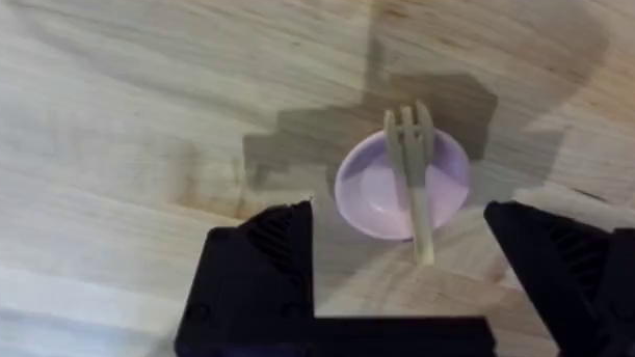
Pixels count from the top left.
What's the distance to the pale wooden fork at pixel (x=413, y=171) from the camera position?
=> 8.3 inches
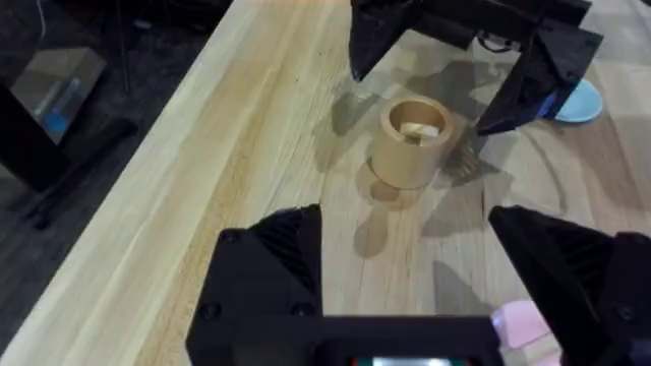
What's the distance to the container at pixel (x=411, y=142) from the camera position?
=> 11.0 inches
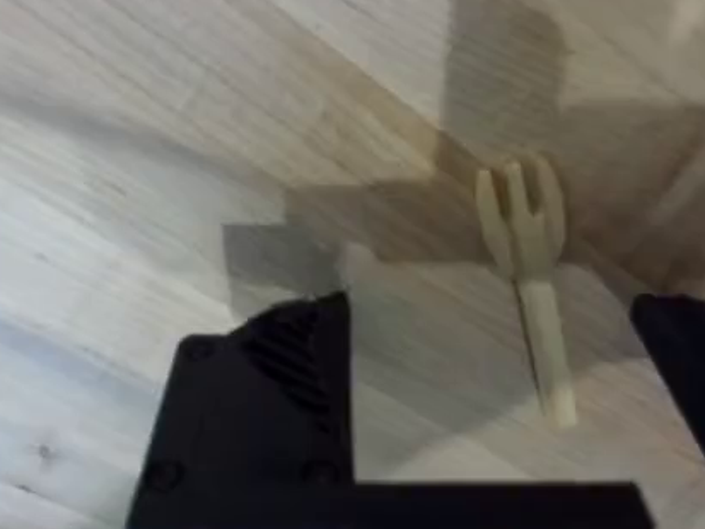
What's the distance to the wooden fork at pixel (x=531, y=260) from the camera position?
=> 8.0 inches
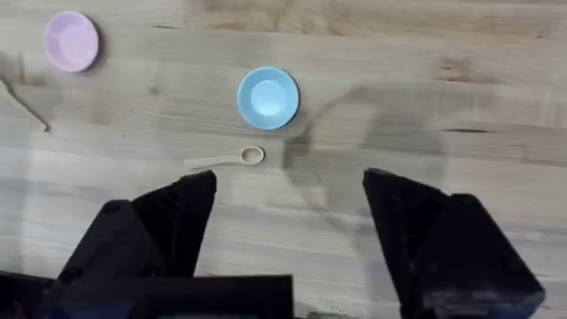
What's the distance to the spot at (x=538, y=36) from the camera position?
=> 14.7 inches
